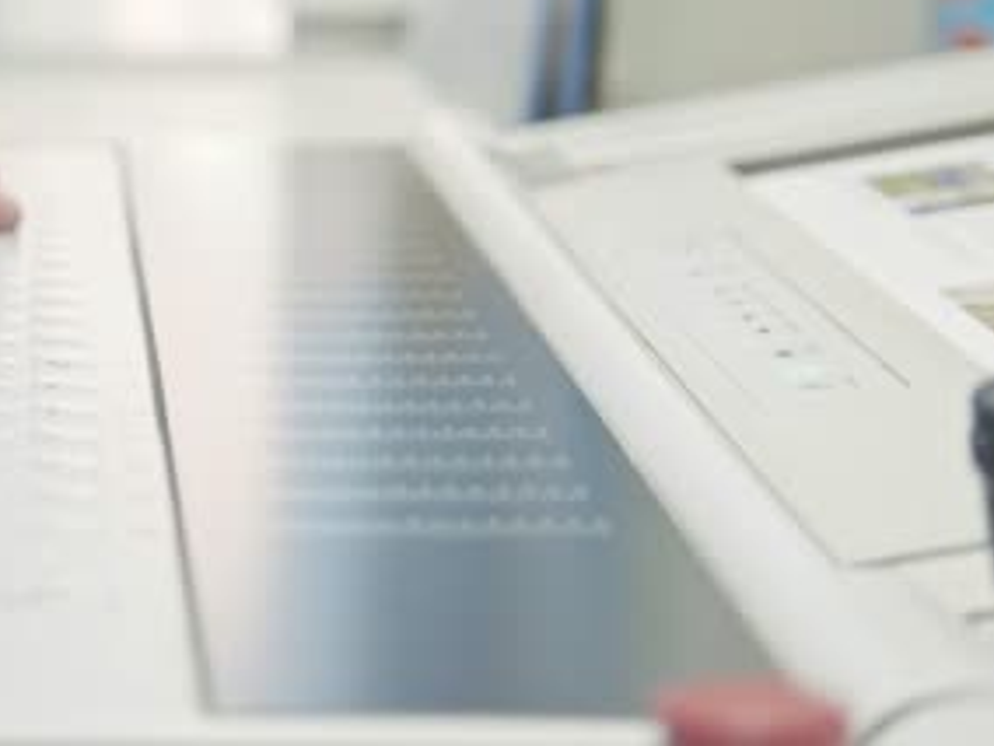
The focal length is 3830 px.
How wide does the gray metal plate near (393, 460) measure?

16 centimetres

